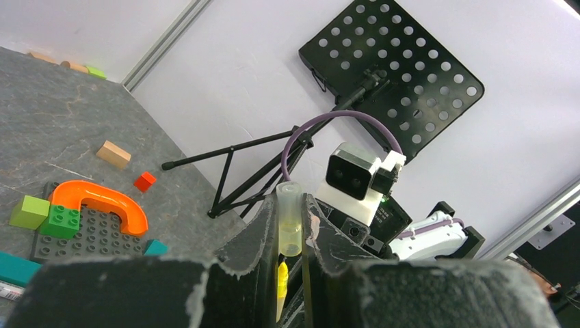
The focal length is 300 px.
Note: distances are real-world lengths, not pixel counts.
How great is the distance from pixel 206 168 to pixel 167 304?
834mm

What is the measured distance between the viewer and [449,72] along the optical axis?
0.71 metres

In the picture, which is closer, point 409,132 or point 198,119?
point 409,132

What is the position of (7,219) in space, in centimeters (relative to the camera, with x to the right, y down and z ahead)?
(-31.9, 6.0, 32.6)

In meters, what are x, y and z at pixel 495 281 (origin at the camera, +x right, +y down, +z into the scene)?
(0.022, 0.013, 0.032)

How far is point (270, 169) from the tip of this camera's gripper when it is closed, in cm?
53.5

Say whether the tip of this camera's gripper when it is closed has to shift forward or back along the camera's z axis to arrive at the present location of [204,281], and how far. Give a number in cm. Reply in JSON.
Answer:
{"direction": "back", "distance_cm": 11.3}

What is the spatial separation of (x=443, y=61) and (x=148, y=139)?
738mm

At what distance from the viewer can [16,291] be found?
27.4 cm

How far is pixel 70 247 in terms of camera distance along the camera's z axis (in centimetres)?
34.6

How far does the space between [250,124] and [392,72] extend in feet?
1.30

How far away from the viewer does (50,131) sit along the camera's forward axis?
1.553ft

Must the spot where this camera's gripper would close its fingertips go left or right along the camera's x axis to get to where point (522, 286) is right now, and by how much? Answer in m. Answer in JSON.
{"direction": "right", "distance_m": 0.027}

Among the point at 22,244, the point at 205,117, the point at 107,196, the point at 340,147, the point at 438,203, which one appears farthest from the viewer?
the point at 205,117

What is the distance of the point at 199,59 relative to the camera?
2.766 ft

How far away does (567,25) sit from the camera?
0.68 metres

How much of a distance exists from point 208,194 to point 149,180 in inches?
8.33

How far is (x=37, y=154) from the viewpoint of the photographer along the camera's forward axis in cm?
42.3

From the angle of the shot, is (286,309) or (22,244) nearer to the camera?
(286,309)

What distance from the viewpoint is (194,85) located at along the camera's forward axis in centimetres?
84.7

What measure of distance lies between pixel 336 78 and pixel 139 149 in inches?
19.52

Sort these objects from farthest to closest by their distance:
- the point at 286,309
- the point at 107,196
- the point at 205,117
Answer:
1. the point at 205,117
2. the point at 107,196
3. the point at 286,309

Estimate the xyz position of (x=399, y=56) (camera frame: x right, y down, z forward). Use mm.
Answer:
(260, -269, 729)

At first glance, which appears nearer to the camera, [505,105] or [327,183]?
[327,183]

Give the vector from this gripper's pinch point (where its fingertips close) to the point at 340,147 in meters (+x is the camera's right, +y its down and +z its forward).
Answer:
(0.043, -0.034, 0.117)

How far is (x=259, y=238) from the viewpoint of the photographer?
9.0 centimetres

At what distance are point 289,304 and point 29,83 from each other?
61.6 cm
